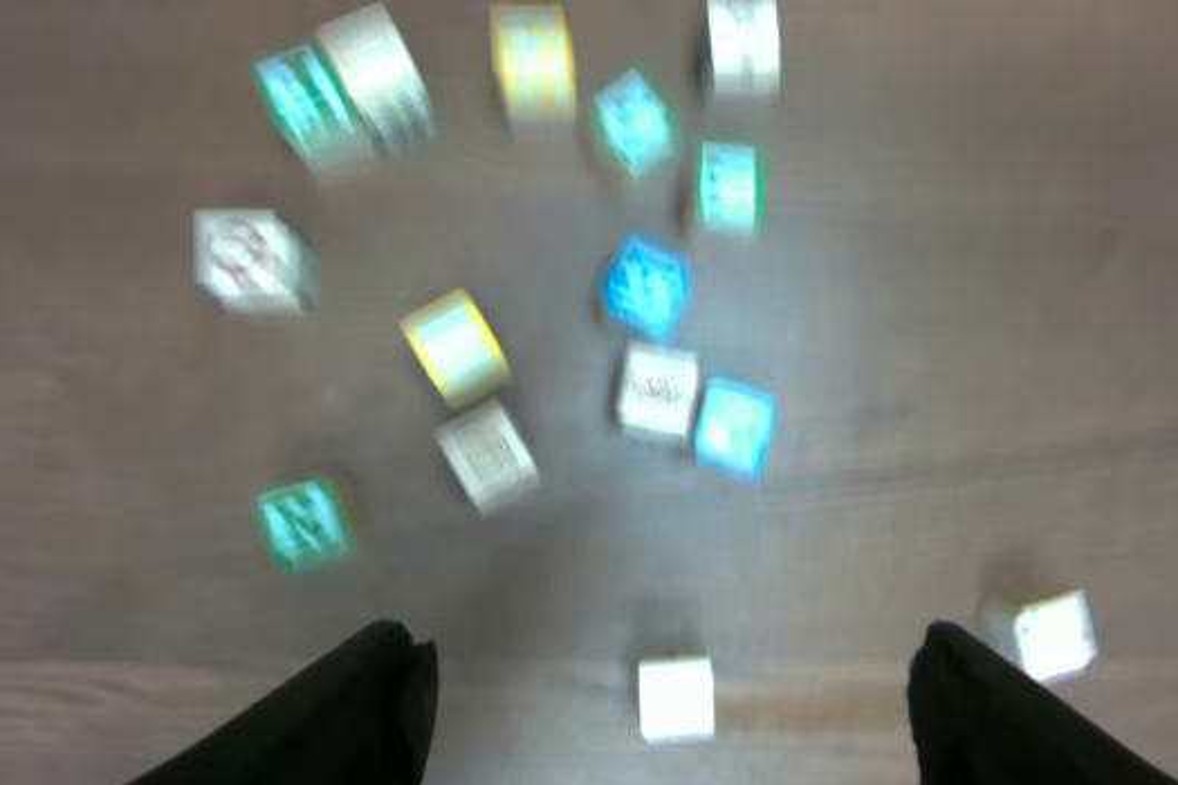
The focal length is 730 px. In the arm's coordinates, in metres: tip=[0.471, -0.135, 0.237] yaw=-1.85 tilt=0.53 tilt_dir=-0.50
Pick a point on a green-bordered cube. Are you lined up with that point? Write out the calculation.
Green-bordered cube: at (301, 512)
Spot straight below the gripper: (573, 511)
Gap right in the image ~ -0.109 m
Gap up in the image ~ 0.002 m
Image right, in the arm's axes = (cos(yaw), sin(yaw)) = (cos(-1.85), sin(-1.85)) = (-0.276, -0.961)
Image up, in the arm's axes = (-sin(yaw), cos(yaw)) = (0.961, -0.276)
Move = gap right * image right + gap up * image up = -0.109 * (-0.276, -0.961) + 0.002 * (0.961, -0.276) = (0.032, 0.104) m
Goal = tip + move = (0.471, -0.135) + (0.032, 0.104) = (0.503, -0.031) m
Length of the move = sqrt(0.032**2 + 0.104**2) = 0.109 m
Lined up (within 0.02 m)? 0.109 >= 0.02, so no
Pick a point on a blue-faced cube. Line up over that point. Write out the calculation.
Blue-faced cube: at (730, 436)
Spot straight below the gripper: (573, 511)
Gap right in the image ~ 0.063 m
Gap up in the image ~ 0.035 m
Image right, in the arm's axes = (cos(yaw), sin(yaw)) = (cos(-1.85), sin(-1.85)) = (-0.276, -0.961)
Image up, in the arm's axes = (-sin(yaw), cos(yaw)) = (0.961, -0.276)
Move = gap right * image right + gap up * image up = 0.063 * (-0.276, -0.961) + 0.035 * (0.961, -0.276) = (0.016, -0.070) m
Goal = tip + move = (0.471, -0.135) + (0.016, -0.070) = (0.487, -0.205) m
Length of the move = sqrt(0.016**2 + (-0.070)**2) = 0.072 m
Lined up to begin with (within 0.02 m)? 0.072 >= 0.02, so no
